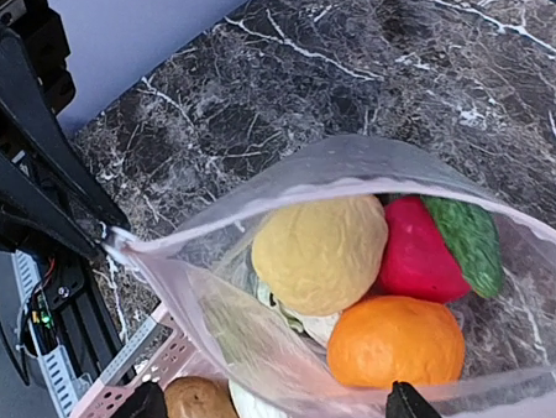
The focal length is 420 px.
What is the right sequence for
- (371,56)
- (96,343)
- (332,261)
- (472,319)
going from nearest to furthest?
(332,261) → (472,319) → (96,343) → (371,56)

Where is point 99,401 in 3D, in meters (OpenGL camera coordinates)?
(-0.162, -0.177, -0.337)

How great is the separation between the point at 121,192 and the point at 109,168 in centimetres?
5.2

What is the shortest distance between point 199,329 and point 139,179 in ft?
1.419

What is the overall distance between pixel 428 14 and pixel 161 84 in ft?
1.292

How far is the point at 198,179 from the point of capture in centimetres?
49.8

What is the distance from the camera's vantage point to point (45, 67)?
0.516 ft

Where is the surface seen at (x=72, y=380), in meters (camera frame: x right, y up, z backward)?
(-0.243, -0.205, -0.435)

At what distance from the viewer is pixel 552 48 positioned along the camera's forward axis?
0.419 m

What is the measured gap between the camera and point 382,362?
0.213 meters

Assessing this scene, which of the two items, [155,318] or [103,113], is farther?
[103,113]

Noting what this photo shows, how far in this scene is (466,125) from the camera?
42.0 centimetres

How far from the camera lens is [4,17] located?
0.127 m

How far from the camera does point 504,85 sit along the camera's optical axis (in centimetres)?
42.3

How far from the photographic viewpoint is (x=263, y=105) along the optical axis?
0.515 metres

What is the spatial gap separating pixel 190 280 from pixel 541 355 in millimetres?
329

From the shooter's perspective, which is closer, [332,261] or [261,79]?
[332,261]

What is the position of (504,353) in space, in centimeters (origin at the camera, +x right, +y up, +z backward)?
(19.9, -12.8, -32.2)

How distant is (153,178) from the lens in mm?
521

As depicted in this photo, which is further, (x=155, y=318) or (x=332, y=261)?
(x=155, y=318)

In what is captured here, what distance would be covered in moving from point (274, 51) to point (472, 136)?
0.942 ft

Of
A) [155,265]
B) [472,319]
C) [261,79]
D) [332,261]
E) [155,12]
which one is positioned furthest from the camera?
[155,12]

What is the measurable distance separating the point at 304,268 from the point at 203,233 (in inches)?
4.04
